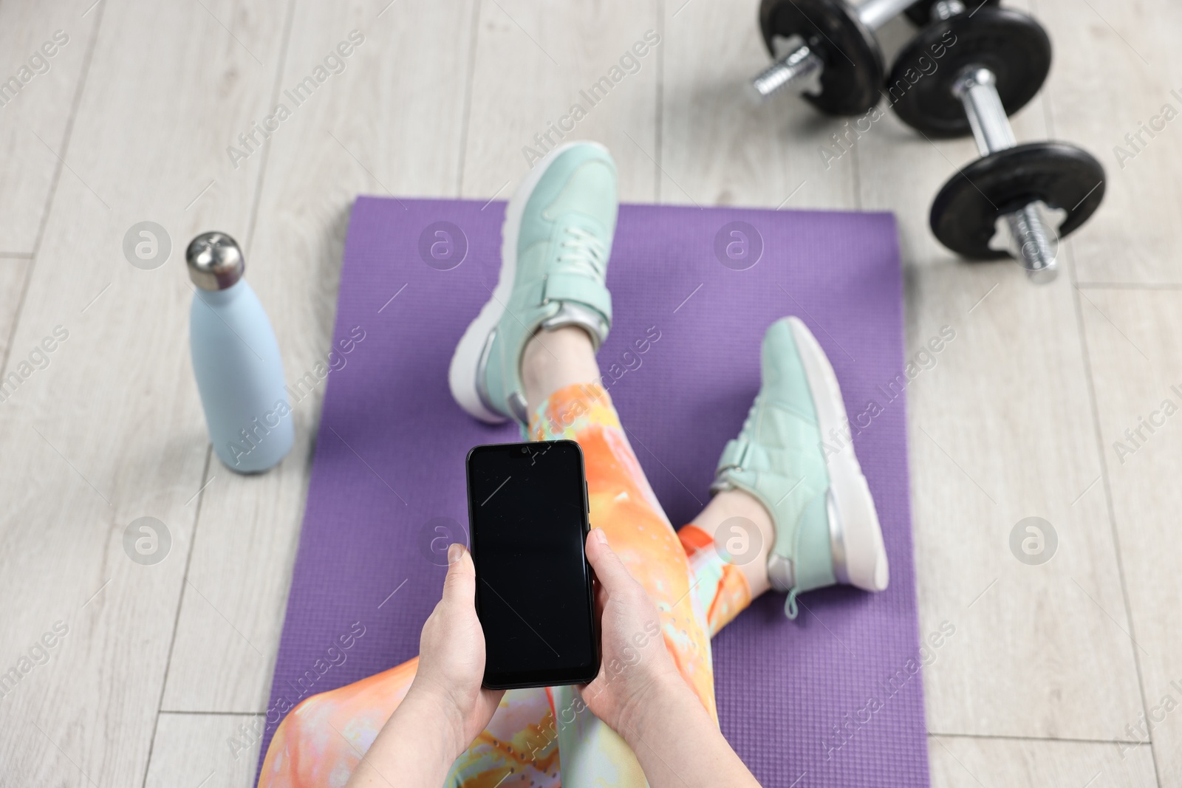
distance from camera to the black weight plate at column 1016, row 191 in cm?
118.5 cm
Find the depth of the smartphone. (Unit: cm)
91.0 cm
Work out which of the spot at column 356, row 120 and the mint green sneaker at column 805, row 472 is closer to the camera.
The mint green sneaker at column 805, row 472
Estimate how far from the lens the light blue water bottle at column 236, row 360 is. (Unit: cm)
103.5 cm
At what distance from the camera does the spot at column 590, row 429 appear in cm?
102.8 cm
